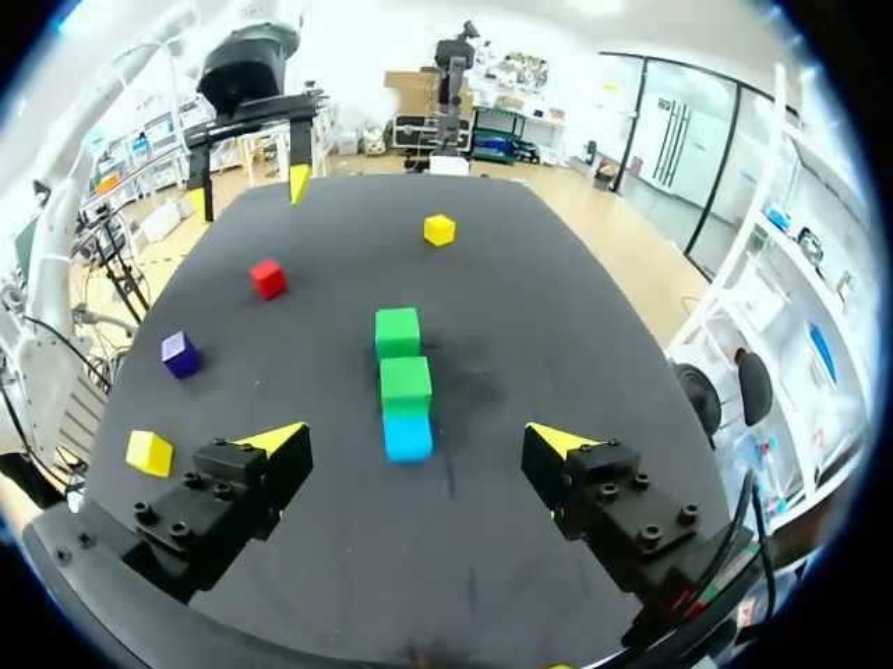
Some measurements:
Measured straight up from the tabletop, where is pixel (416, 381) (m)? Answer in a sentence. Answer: Relative to the tabletop, the height of pixel (416, 381) is 0.059 m.
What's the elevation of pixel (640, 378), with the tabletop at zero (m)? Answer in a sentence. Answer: Relative to the tabletop, the height of pixel (640, 378) is 0.000 m.
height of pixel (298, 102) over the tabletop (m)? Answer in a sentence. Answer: Pixel (298, 102) is 0.203 m above the tabletop.
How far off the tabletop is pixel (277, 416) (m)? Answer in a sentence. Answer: Measured up from the tabletop, pixel (277, 416) is at 0.000 m.
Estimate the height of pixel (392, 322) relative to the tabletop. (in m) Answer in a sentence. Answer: Pixel (392, 322) is 0.058 m above the tabletop.
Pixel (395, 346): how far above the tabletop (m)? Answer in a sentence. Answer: Relative to the tabletop, the height of pixel (395, 346) is 0.050 m.
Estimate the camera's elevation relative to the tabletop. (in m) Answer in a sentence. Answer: The lens's height over the tabletop is 0.213 m.
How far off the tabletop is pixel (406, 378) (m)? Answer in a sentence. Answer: Pixel (406, 378) is 0.059 m above the tabletop.
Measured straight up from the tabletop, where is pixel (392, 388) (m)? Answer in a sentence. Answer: Measured up from the tabletop, pixel (392, 388) is at 0.058 m.
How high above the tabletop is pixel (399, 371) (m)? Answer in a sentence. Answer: Measured up from the tabletop, pixel (399, 371) is at 0.059 m.
